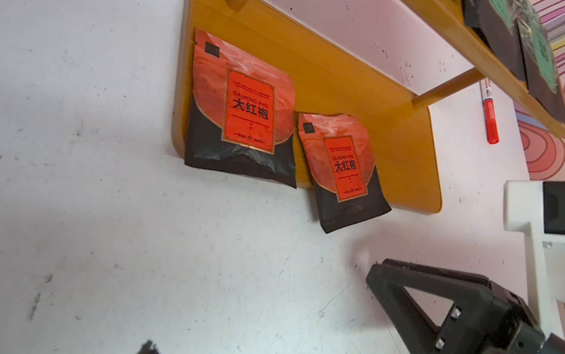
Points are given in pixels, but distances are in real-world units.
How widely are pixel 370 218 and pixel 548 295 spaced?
12.9cm

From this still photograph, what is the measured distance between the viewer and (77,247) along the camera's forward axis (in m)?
0.17

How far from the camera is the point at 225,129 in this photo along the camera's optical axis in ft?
0.70

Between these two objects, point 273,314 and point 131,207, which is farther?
point 273,314

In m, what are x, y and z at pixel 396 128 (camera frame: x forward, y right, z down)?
(0.336, 0.122, -0.048)

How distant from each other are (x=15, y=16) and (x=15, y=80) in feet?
0.10

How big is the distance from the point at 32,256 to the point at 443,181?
38.7 cm

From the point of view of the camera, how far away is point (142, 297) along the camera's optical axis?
0.579 ft

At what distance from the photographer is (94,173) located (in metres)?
0.18

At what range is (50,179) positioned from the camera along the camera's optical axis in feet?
0.55

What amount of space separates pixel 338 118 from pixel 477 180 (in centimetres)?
29.4

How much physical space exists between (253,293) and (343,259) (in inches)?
3.38

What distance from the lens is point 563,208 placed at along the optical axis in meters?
0.19

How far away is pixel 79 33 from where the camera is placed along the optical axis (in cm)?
19.3

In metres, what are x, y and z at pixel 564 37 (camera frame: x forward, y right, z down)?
(0.653, 0.615, -0.285)

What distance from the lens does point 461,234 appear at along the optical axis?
1.255ft

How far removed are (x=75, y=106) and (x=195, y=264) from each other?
9.8 centimetres

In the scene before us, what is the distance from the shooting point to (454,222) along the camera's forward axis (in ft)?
1.25

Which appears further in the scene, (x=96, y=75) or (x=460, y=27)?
(x=96, y=75)

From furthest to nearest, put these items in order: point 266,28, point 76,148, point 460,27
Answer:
1. point 266,28
2. point 76,148
3. point 460,27

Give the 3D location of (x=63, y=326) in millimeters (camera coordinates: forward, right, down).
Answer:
(157, -94, 62)

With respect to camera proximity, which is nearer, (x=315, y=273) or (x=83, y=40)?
(x=83, y=40)

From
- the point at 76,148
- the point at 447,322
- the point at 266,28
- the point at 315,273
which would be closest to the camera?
the point at 76,148
